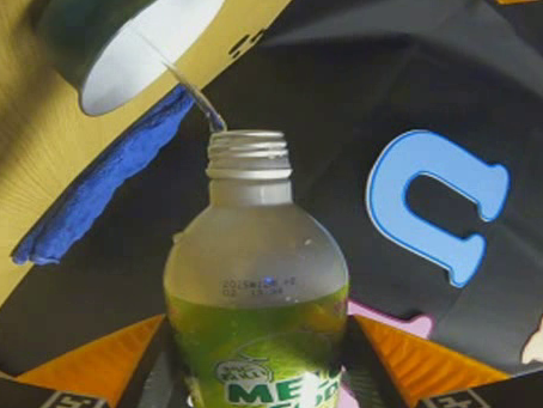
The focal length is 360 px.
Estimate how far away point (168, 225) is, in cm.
54.4
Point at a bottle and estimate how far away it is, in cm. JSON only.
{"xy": [254, 279], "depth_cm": 10.6}
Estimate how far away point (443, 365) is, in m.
0.09
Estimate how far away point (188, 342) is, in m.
0.12
